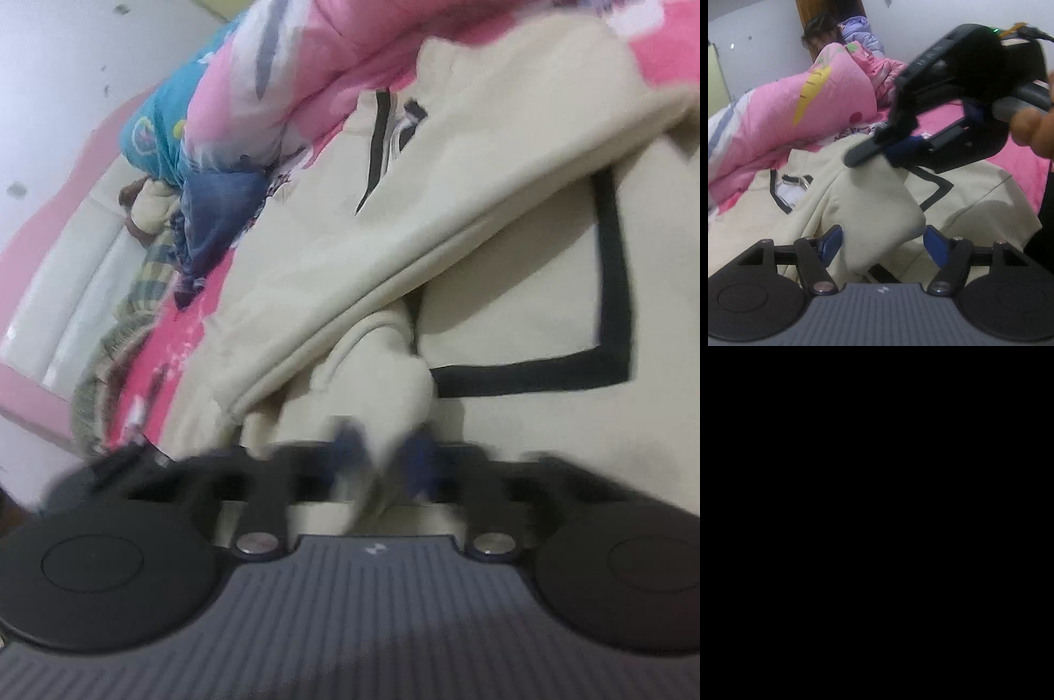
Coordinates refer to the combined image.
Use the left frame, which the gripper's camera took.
Going by depth from the camera, is point (266, 241) the nearer one relative to point (530, 583)? True or false?
false
What's the depth to point (267, 261) in inches? Tell me briefly.
The camera is 18.3 inches from point (267, 261).
What depth would a depth sensor at the camera report for point (153, 435) in inches? Tell me briefly.
Close to 21.1 inches.
Of point (138, 60) and point (377, 325), which is a longer way from the camera? Tell me briefly.
Point (138, 60) is farther.
